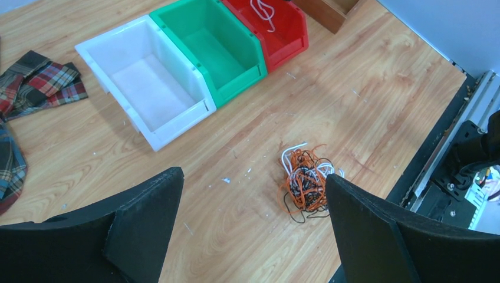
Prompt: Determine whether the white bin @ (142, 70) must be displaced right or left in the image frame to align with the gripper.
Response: right

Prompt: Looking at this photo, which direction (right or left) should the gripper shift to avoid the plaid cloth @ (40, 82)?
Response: right

